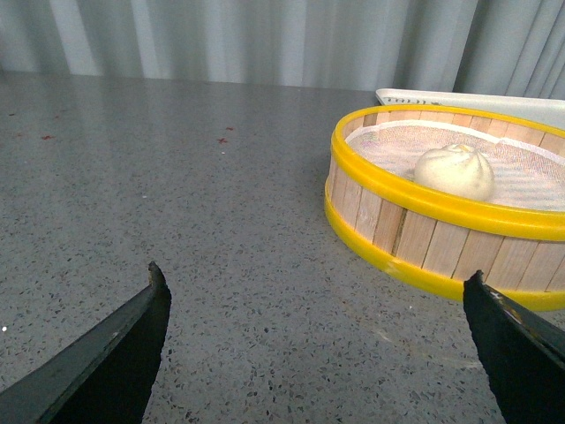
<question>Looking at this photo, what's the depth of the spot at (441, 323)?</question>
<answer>The spot at (441, 323) lies at roughly 8.0 inches from the camera.</answer>
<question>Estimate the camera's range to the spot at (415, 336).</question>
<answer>The camera sees the spot at (415, 336) at a depth of 7.6 inches.</answer>
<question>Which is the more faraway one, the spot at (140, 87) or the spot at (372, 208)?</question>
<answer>For the spot at (140, 87) versus the spot at (372, 208), the deeper object is the spot at (140, 87).</answer>
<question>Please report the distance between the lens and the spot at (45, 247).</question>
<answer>The camera sees the spot at (45, 247) at a depth of 9.6 inches.</answer>
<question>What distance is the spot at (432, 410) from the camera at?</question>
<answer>The z-distance from the camera to the spot at (432, 410) is 6.2 inches.</answer>
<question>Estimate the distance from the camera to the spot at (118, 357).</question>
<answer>The distance between the lens and the spot at (118, 357) is 2.9 inches.</answer>
